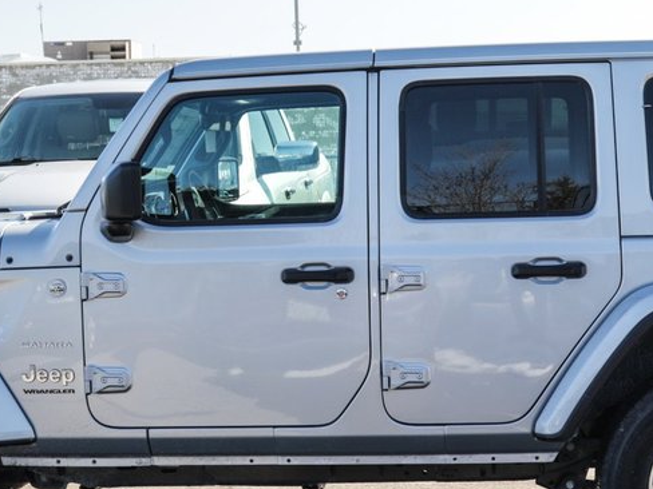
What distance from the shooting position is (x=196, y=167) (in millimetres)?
5707

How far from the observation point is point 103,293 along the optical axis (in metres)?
5.61

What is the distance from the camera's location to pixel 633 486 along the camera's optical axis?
5.39 meters

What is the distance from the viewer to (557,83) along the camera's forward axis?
557cm

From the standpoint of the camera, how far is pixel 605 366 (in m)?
5.37

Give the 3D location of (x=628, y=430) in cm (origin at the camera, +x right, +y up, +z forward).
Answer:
(107, -66, 541)

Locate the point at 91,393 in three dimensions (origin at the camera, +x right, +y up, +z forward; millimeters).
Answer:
(-866, -550, 5635)

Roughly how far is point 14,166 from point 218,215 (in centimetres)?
498

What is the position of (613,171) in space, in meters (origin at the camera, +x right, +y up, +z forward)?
(1.03, 0.26, 5.50)

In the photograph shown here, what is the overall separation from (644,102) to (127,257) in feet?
6.42

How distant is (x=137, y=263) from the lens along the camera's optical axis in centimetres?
560

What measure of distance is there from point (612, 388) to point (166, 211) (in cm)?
177

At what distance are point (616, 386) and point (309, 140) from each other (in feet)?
4.75

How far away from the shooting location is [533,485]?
7775mm

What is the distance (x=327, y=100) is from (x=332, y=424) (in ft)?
3.90

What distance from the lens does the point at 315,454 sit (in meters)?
5.63

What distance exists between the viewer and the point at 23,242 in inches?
225

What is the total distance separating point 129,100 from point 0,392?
523 centimetres
